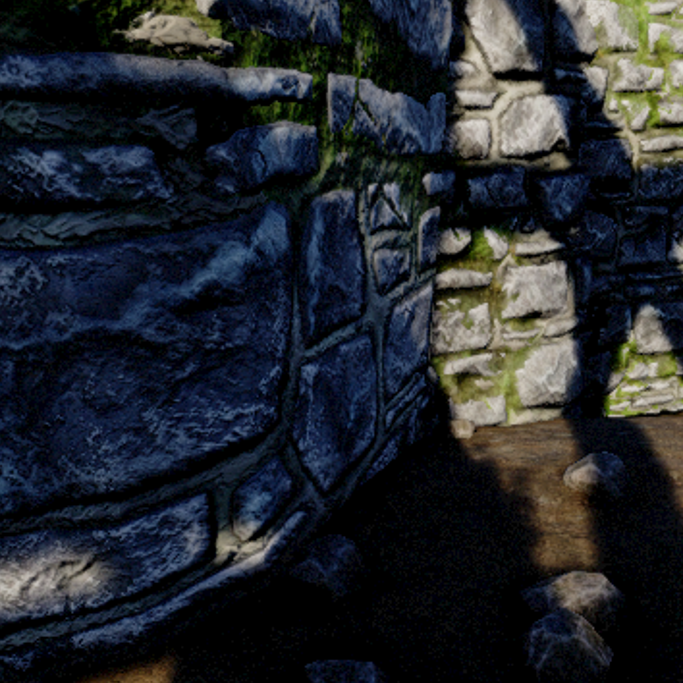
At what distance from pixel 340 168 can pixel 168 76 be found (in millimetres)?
973

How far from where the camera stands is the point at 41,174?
158 cm

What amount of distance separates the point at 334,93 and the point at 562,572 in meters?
2.07

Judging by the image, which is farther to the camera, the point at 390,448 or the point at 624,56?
the point at 624,56

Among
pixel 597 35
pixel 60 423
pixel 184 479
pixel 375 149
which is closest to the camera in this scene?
pixel 60 423

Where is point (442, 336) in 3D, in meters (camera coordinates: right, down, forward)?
(0.72, 0.00, 4.42)

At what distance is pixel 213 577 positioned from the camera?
86.8 inches

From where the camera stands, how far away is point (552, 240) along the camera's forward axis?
473 centimetres

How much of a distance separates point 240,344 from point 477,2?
10.9ft

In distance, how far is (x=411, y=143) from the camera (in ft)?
11.0

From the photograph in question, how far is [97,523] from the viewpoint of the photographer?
73.5 inches

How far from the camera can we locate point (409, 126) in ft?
10.8

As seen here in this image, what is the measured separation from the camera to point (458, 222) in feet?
14.5

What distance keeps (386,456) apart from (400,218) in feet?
4.47

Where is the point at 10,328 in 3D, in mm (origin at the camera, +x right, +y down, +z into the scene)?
(-855, -19, 1639)

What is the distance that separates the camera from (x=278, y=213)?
7.22ft

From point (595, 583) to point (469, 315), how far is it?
2.61m

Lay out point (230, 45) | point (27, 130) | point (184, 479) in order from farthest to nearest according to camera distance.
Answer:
point (184, 479), point (230, 45), point (27, 130)

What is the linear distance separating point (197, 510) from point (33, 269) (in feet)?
3.07

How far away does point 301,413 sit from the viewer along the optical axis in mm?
2538

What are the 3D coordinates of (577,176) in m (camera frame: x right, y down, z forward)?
(1.76, -1.18, 4.83)

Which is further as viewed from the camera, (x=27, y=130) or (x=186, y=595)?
(x=186, y=595)

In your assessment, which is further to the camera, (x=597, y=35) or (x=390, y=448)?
(x=597, y=35)
